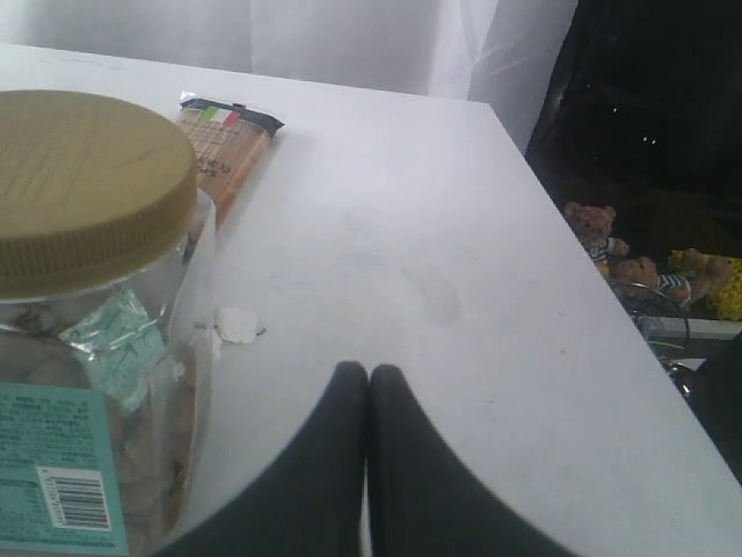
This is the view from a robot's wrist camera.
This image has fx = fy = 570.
[request] how far forward along the approach axis is the jar relative to the finger tips
[reply] 44 millimetres
[request] Is the gripper to the left of the jar in the image? Write 1 for yes and 0 for no.
[reply] 0
